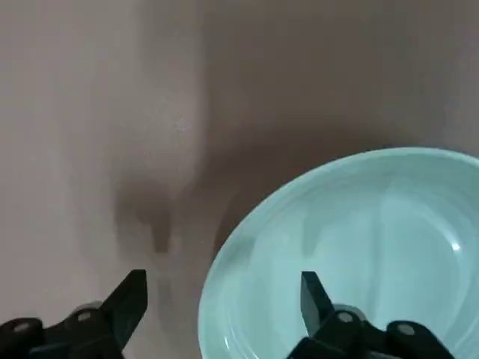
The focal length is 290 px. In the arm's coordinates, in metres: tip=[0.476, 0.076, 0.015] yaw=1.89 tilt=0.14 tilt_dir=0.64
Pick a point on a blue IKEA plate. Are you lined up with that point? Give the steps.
Blue IKEA plate: at (383, 221)
Spot straight below the gripper: (225, 274)
Error right in the image ≈ 0.092 m
Error up in the image ≈ 0.024 m
Image right, in the arm's axes = (cos(yaw), sin(yaw)) = (cos(1.89), sin(1.89)) = (-0.314, 0.949)
Image up, in the arm's axes = (-sin(yaw), cos(yaw)) = (-0.949, -0.314)
Move = error right × image right + error up × image up = 0.092 × (-0.314, 0.949) + 0.024 × (-0.949, -0.314) = (-0.052, 0.080) m
New position = tip + move = (0.476, 0.076) + (-0.052, 0.080) = (0.424, 0.156) m
Distance to move = √((-0.052)² + 0.080²) = 0.095 m
Lined up (within 0.02 m)? 0.095 ≥ 0.02, so no
